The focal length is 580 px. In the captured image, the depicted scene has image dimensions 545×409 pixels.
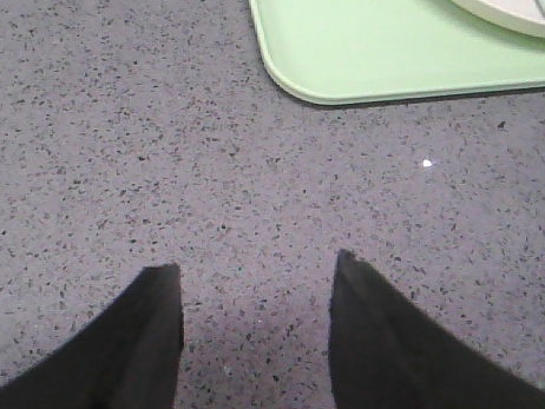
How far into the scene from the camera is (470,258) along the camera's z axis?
0.273 meters

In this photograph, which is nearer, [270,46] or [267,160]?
[267,160]

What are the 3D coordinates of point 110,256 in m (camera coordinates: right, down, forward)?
(-0.070, 0.022, 0.250)

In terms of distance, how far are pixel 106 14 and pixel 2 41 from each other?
0.183 feet

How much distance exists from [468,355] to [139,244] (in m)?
0.193

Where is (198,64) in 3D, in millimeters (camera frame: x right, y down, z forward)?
(-40, -75, 306)

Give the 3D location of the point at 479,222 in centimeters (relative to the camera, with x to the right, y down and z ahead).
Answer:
(9.9, 0.8, 28.3)

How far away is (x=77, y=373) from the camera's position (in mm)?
76

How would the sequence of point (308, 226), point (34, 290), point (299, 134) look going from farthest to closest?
point (299, 134)
point (308, 226)
point (34, 290)

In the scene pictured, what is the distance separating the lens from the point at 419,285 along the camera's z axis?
263mm

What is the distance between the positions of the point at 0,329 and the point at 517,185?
246 mm

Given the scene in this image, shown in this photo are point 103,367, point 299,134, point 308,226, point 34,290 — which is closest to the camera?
point 103,367

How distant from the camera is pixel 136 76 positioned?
0.973 ft

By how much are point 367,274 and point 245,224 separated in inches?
6.32

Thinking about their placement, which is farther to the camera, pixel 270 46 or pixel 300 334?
pixel 270 46

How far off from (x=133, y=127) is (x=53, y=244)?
0.226ft

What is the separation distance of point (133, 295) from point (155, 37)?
23.9cm

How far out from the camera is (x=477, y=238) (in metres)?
0.278

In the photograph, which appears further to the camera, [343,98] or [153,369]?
[343,98]

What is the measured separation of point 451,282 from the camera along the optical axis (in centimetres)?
26.6

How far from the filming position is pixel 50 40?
30.0 centimetres

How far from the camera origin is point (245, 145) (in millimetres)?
286

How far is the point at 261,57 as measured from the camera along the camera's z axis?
11.91 inches
